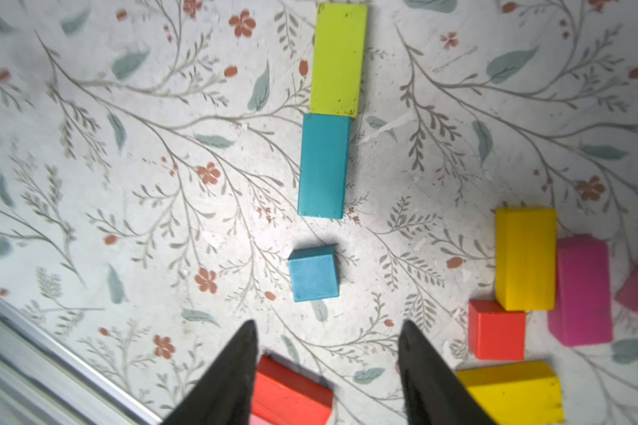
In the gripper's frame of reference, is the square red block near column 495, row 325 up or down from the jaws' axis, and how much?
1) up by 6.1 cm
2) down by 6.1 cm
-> 2)
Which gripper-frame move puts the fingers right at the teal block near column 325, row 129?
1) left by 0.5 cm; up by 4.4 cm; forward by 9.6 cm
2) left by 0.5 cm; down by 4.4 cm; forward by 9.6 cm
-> 1)
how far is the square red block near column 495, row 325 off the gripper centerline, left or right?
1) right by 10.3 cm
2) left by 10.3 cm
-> 1)
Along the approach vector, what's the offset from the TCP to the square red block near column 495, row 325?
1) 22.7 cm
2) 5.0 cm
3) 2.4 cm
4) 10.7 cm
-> 2)
